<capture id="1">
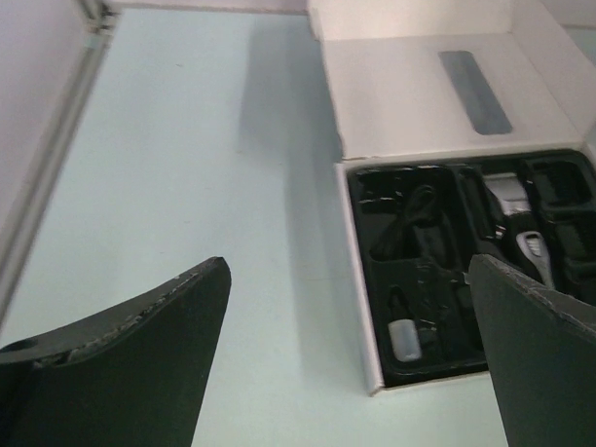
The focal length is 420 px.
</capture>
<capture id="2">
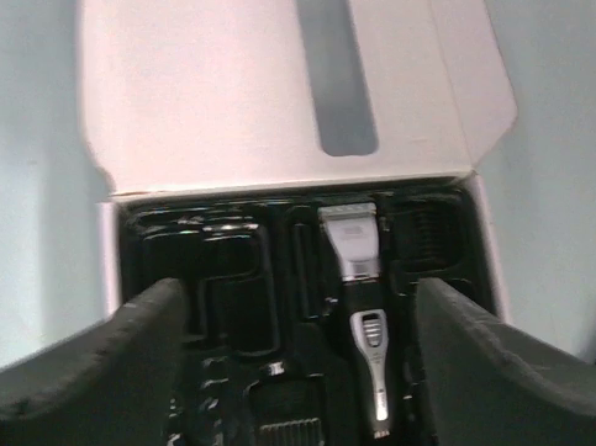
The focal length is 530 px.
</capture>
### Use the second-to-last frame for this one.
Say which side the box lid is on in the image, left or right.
Right.

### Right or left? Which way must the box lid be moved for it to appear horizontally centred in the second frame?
Right.

